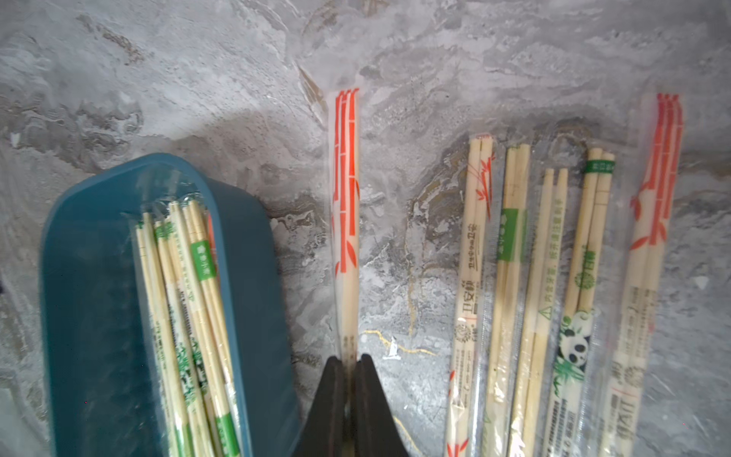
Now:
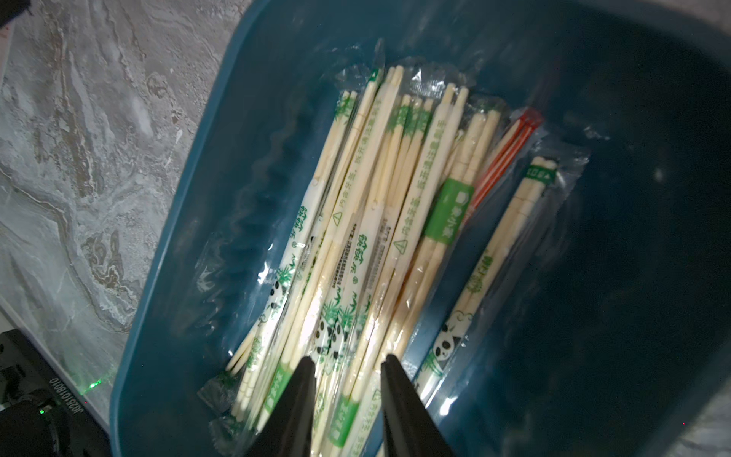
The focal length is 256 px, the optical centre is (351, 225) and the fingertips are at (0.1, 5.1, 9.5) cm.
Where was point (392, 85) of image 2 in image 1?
[145, 223]
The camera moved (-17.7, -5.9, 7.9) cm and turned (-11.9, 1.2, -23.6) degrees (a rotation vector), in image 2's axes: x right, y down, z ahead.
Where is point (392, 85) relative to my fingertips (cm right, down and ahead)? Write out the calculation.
Match in image 1: (145, 223)
Lens distortion: small
Without the rotation = (145, 223) rotated by (11.9, -1.2, 23.6) degrees = (154, 79)
Shift in x = 154 - 392 = -238 px
Pixels from centre = 154 - 351 = -197 px
Depth = (focal length * move right - pixels from centre * move ahead) / shift = (256 * (-17.7) - (-197) * 7.9) / (-238) = (-4531.2 - (-1556.3)) / (-238) = -2974.9 / (-238) = 12.5 cm
Right of the camera ~ 2.0 cm
Down from the camera ~ -6.4 cm
From the fingertips = (right, down, depth) - fingertips = (2.0, -6.4, 12.5) - (0.1, 5.1, 9.5) = (1.9, -11.5, 3.0) cm
Between the fingers? no
